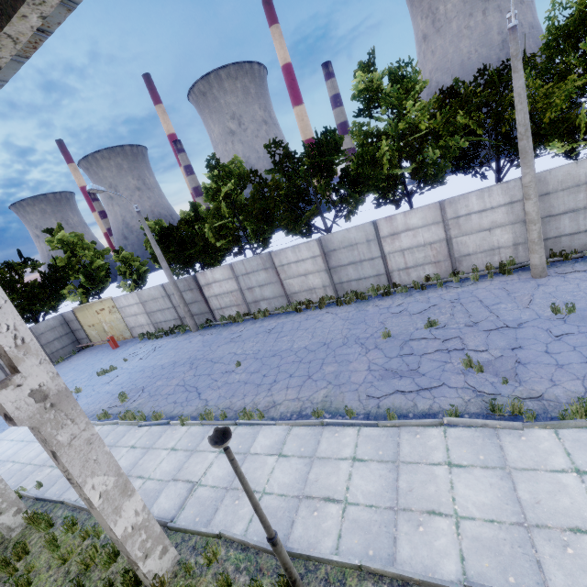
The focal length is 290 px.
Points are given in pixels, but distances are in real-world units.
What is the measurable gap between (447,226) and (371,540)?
12564mm

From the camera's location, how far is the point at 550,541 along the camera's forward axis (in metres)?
4.38

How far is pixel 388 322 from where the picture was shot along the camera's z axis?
12.1 m

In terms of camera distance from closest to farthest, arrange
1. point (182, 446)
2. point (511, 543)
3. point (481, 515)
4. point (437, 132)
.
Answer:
point (511, 543) → point (481, 515) → point (182, 446) → point (437, 132)

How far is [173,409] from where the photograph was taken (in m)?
11.7

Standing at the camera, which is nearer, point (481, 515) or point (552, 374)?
point (481, 515)

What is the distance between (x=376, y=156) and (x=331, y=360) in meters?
11.2

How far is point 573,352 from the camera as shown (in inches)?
297

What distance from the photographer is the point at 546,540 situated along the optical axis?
14.5 feet

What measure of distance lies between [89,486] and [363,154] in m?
16.3

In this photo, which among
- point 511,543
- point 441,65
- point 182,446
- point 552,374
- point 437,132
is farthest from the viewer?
point 441,65

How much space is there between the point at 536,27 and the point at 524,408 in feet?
281

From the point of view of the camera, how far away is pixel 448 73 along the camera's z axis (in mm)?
62250

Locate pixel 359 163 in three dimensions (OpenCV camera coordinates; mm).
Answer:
(3243, -6419, 14516)

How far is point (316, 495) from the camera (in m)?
6.26

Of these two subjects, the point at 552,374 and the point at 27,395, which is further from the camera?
the point at 552,374

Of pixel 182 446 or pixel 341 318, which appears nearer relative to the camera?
pixel 182 446

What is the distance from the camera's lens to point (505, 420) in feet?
21.1

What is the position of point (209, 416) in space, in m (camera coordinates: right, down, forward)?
(-2.86, 4.20, 10.00)

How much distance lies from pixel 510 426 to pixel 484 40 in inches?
3158

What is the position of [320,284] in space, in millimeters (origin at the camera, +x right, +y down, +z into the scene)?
(1551, -500, 16828)

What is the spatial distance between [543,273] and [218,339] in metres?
15.7

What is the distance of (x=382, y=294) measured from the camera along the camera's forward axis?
14953 millimetres
